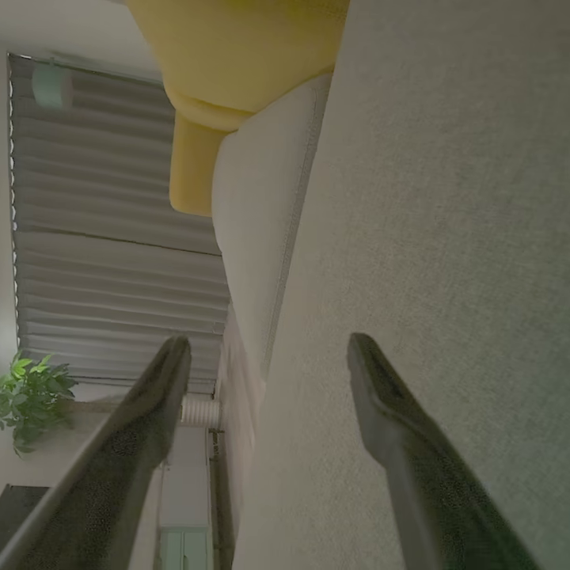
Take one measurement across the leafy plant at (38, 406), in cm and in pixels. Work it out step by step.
Actual size: about 62.4 cm
Opposite edges: (9, 372), (56, 426)
Size in the image = sqrt((56 - 9)^2 + (426 - 372)^2) = 72 px
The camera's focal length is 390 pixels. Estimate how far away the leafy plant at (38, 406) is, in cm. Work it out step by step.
Depth = focal length * actual size / size in the image = 390 * 62.4 / 72 = 338.0 cm
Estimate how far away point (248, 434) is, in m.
2.39
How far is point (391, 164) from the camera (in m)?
0.23
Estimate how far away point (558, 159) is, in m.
0.13
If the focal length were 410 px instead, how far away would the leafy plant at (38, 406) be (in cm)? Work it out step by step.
Depth = focal length * actual size / size in the image = 410 * 62.4 / 72 = 355.3 cm
